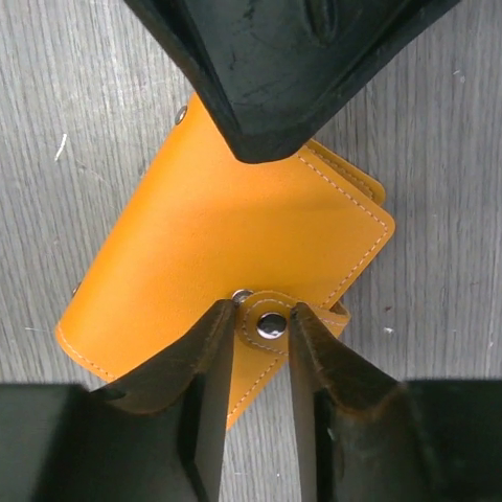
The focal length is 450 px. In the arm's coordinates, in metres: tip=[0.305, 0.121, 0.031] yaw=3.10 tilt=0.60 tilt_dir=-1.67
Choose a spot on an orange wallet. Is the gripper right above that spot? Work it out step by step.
Orange wallet: at (274, 229)
Where the gripper would land: (258, 311)
Error right in the image ≈ 0.005 m
Error up in the image ≈ 0.027 m
Image right, in the arm's axes = (cos(yaw), sin(yaw)) = (cos(3.10), sin(3.10)) = (-0.999, 0.042)
Image up, in the arm's axes = (-sin(yaw), cos(yaw)) = (-0.042, -0.999)
Move = error right * image right + error up * image up = 0.005 * (-0.999, 0.042) + 0.027 * (-0.042, -0.999) = (-0.006, -0.027) m
Goal = tip + move = (0.305, 0.121) + (-0.006, -0.027) = (0.299, 0.094) m
Distance to move = sqrt((-0.006)^2 + (-0.027)^2) = 0.028 m
Lined up (within 0.02 m)? 0.028 >= 0.02, so no
